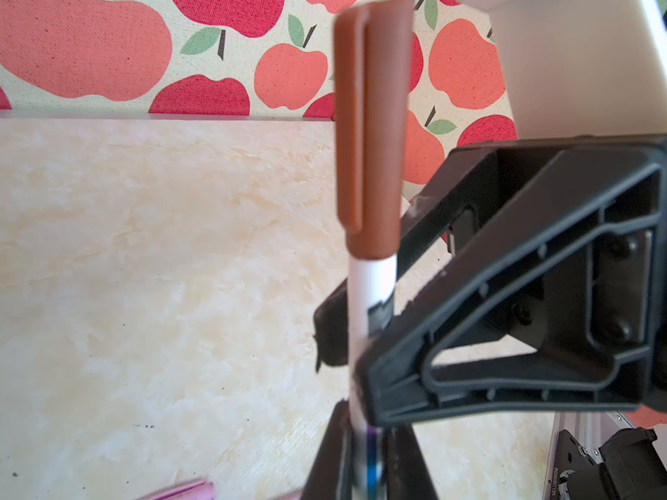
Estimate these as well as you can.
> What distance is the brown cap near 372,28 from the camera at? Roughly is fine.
5 centimeters or so.
